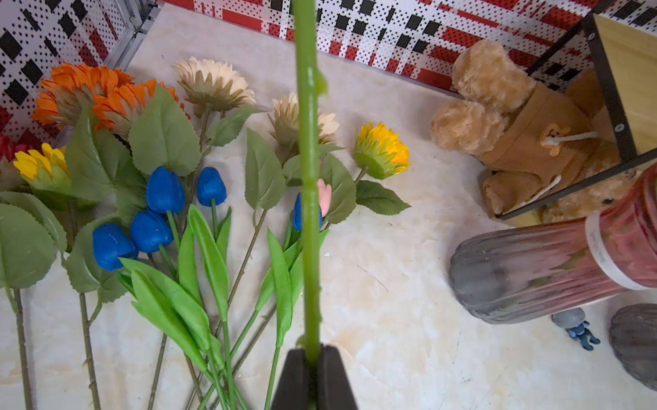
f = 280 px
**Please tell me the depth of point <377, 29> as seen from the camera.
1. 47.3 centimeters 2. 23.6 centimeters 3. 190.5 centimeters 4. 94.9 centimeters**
1. 47.3 centimeters

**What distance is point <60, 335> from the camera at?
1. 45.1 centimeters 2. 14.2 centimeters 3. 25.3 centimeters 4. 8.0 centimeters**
3. 25.3 centimeters

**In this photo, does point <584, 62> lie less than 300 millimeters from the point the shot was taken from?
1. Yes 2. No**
2. No

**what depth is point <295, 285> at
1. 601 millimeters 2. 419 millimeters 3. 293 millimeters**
3. 293 millimeters

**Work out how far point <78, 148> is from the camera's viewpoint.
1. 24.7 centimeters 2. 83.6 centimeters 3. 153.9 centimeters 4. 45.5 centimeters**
1. 24.7 centimeters

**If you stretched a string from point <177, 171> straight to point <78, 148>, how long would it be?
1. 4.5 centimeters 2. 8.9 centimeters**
2. 8.9 centimeters

